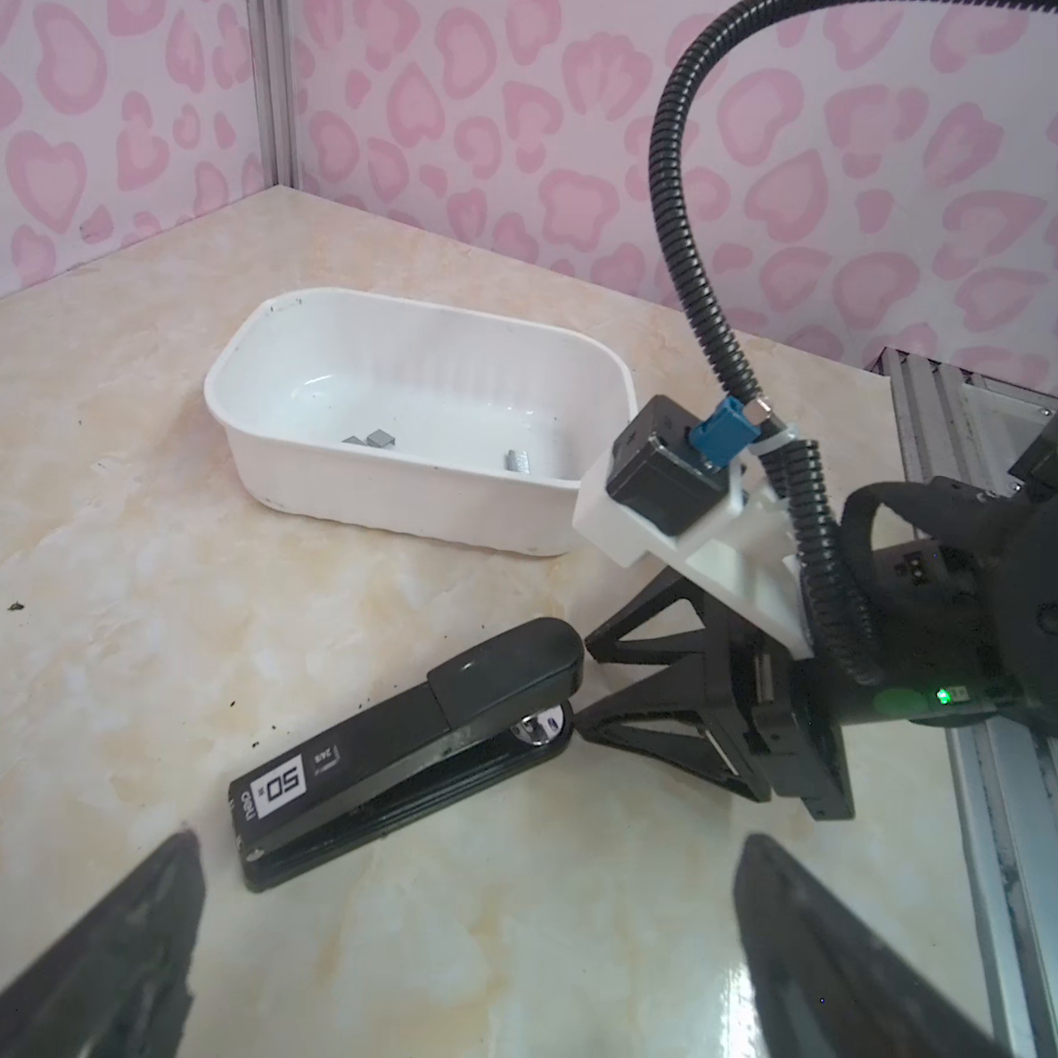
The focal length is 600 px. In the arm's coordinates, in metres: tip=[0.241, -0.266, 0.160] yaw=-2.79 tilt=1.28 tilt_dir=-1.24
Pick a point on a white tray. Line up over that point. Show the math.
White tray: at (340, 364)
Going straight down, the gripper lands at: (410, 1048)
Gap right in the picture ≈ -0.075 m
Gap up in the picture ≈ 0.368 m
Picture right, in the arm's axes = (cos(yaw), sin(yaw)) = (cos(-2.79), sin(-2.79)) = (-0.939, -0.344)
Picture up, in the arm's axes = (-sin(yaw), cos(yaw)) = (0.344, -0.939)
Move = gap right × picture right + gap up × picture up = -0.075 × (-0.939, -0.344) + 0.368 × (0.344, -0.939) = (0.197, -0.320) m
Target = tip + move = (0.241, -0.266) + (0.197, -0.320) = (0.438, -0.586) m
Length of the move = √(0.197² + (-0.320)²) = 0.376 m
Already lined up (within 0.02 m)? 0.376 ≥ 0.02, so no
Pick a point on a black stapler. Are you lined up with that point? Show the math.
Black stapler: at (482, 720)
Going straight down, the gripper lands at: (410, 1048)
Gap right in the picture ≈ 0.020 m
Gap up in the picture ≈ 0.083 m
Picture right, in the arm's axes = (cos(yaw), sin(yaw)) = (cos(-2.79), sin(-2.79)) = (-0.939, -0.344)
Picture up, in the arm's axes = (-sin(yaw), cos(yaw)) = (0.344, -0.939)
Move = gap right × picture right + gap up × picture up = 0.020 × (-0.939, -0.344) + 0.083 × (0.344, -0.939) = (0.010, -0.085) m
Target = tip + move = (0.241, -0.266) + (0.010, -0.085) = (0.251, -0.351) m
Length of the move = √(0.010² + (-0.085)²) = 0.086 m
Lined up (within 0.02 m)? 0.086 ≥ 0.02, so no
